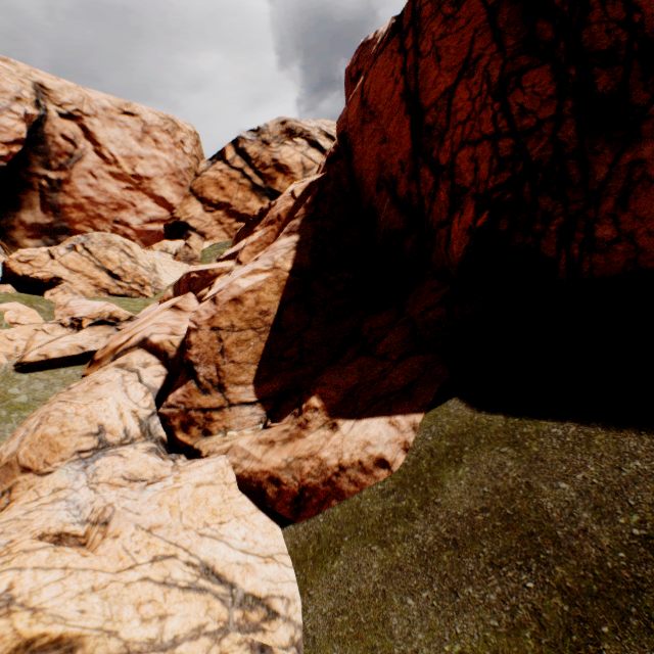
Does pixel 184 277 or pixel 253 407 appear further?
pixel 184 277

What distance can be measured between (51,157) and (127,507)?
36.0 metres

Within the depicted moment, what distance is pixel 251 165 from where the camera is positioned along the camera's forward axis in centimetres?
3778

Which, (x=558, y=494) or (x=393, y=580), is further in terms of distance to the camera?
(x=393, y=580)

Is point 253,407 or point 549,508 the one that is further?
point 253,407

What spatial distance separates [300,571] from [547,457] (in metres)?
5.62

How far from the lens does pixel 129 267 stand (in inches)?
964

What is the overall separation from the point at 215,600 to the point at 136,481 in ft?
14.8

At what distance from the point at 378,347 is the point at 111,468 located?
8.66 meters

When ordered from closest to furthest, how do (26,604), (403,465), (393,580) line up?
(26,604) → (393,580) → (403,465)

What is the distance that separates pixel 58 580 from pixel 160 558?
173cm

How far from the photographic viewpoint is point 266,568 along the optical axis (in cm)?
712

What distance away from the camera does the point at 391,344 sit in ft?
32.9

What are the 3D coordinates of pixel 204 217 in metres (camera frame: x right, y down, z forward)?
(-13.49, -12.14, 36.12)

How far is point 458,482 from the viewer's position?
6.52 meters

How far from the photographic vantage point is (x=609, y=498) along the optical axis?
5047 mm

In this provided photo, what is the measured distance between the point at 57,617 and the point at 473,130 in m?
14.1

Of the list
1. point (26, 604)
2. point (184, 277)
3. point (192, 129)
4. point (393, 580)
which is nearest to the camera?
point (26, 604)

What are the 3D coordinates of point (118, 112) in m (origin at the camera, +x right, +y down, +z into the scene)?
(-21.37, -21.89, 33.44)

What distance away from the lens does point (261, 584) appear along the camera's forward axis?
22.2 feet

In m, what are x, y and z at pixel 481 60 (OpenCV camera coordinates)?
(4.62, -7.94, 9.75)

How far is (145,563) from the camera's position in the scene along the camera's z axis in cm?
624

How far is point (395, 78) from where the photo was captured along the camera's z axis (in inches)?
505
